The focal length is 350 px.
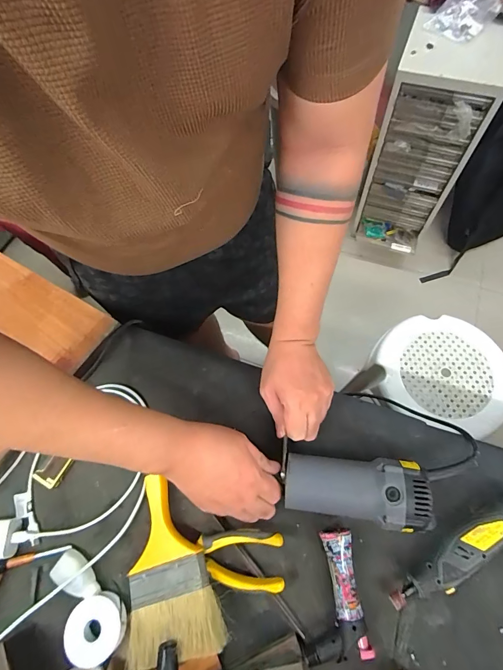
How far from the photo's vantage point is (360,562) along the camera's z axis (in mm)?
440

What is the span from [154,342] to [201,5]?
1.496 ft

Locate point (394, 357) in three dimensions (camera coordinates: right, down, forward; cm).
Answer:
(35.4, 5.3, 85.4)

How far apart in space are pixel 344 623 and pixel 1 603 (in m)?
0.406

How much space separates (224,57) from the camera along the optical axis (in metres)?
0.204

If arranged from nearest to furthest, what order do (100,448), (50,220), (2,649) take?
(50,220)
(100,448)
(2,649)

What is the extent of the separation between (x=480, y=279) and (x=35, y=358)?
1.590 metres

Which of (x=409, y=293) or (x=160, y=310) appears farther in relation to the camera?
(x=409, y=293)

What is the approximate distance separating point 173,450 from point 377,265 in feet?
4.259

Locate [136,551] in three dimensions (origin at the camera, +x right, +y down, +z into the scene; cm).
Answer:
(-14.2, 26.7, 45.2)

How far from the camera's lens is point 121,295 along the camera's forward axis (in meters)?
0.583

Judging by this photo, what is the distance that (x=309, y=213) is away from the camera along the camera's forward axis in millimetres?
398

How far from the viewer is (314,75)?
268 mm

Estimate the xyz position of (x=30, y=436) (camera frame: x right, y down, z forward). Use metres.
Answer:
(-0.194, 0.088, 0.316)

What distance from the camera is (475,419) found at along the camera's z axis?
79.1 centimetres

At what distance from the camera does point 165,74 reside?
0.671ft

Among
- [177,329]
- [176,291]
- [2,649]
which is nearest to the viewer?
[2,649]

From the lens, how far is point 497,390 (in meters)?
0.803

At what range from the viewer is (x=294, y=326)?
17.76 inches

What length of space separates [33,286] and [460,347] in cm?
92.8

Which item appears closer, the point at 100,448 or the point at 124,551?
the point at 100,448

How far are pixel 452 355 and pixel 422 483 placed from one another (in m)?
0.548

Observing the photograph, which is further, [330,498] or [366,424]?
[366,424]
